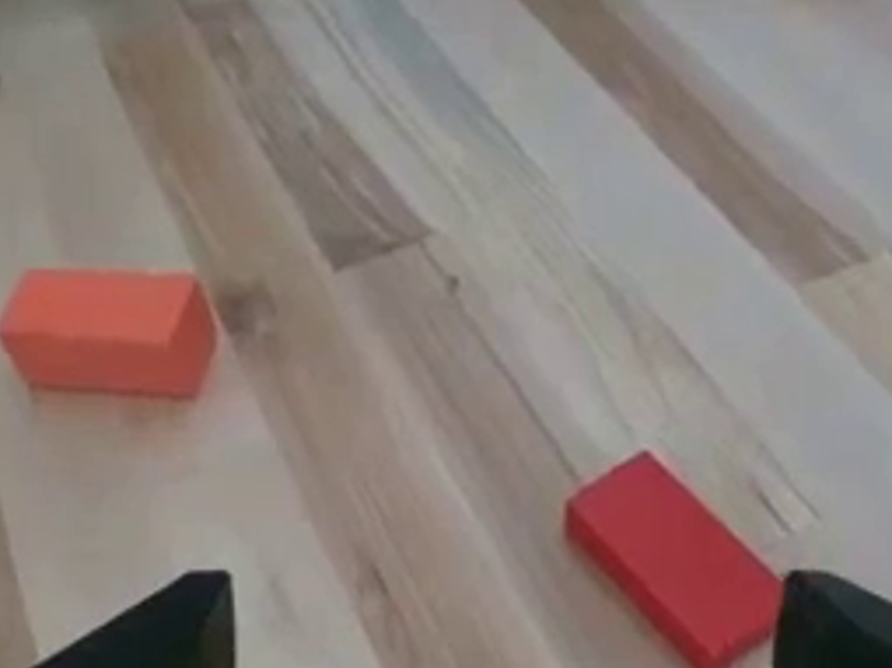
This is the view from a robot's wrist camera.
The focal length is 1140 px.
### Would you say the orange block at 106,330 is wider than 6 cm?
no

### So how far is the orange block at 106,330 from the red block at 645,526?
approximately 17.7 cm

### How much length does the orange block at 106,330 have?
approximately 6.8 cm

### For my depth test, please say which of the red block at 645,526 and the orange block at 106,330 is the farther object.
the orange block

